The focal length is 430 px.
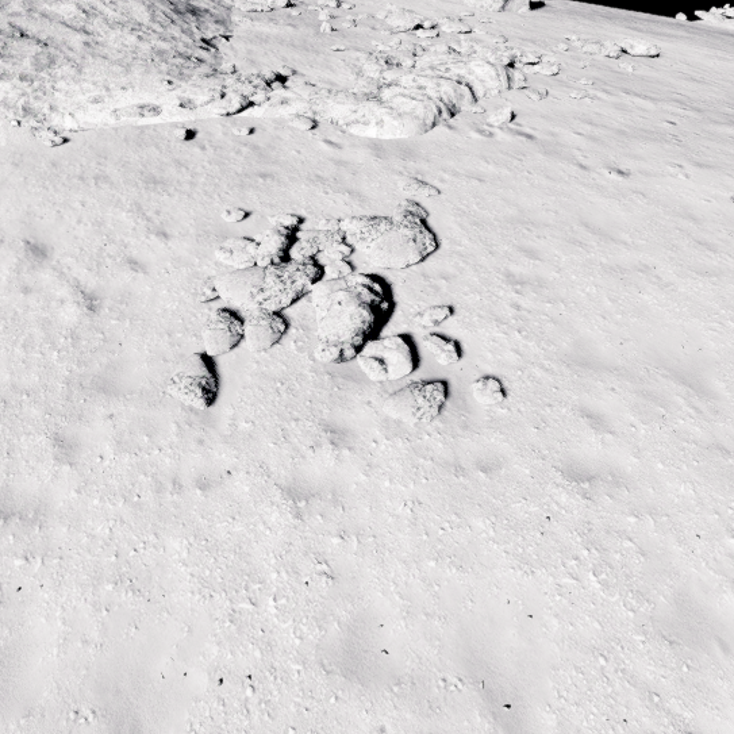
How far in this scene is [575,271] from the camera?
9561 mm

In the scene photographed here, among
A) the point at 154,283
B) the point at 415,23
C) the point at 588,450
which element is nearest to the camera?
the point at 588,450

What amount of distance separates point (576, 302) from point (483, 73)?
11.3m

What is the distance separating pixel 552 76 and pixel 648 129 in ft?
16.9

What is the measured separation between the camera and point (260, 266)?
8911mm

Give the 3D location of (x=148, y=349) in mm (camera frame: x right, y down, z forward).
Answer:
(-3962, -301, 7654)

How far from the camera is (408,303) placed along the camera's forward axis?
871cm

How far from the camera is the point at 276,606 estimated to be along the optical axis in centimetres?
527

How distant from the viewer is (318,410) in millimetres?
7079

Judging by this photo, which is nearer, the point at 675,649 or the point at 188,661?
the point at 188,661

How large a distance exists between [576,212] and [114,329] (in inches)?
422

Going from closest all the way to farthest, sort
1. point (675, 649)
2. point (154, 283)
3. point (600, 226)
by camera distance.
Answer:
point (675, 649) → point (154, 283) → point (600, 226)

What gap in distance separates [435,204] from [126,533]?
9.60m

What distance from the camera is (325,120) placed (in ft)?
45.6

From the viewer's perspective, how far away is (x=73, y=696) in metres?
4.60

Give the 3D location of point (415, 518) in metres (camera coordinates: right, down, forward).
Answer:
(0.68, 2.16, 6.06)

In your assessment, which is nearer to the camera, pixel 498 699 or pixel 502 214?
pixel 498 699

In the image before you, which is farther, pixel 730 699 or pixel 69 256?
pixel 69 256

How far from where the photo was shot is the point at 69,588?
17.2ft

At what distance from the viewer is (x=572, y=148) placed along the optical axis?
13.3 m

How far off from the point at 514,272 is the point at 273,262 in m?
5.06

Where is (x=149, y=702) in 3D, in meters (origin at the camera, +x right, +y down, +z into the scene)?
(-2.50, 3.84, 4.62)

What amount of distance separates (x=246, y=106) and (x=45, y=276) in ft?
28.5
